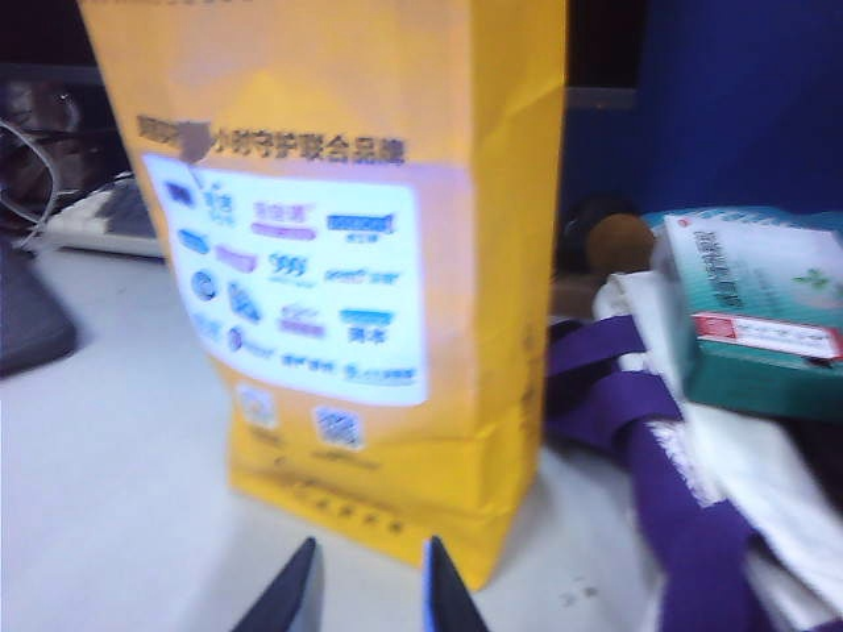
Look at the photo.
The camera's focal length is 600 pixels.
From the tips of the fingers, how far forward along the approach axis is the yellow bag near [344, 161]? 12 centimeters
What's the left-right separation from the fingertips to the yellow bag? 2 centimeters left
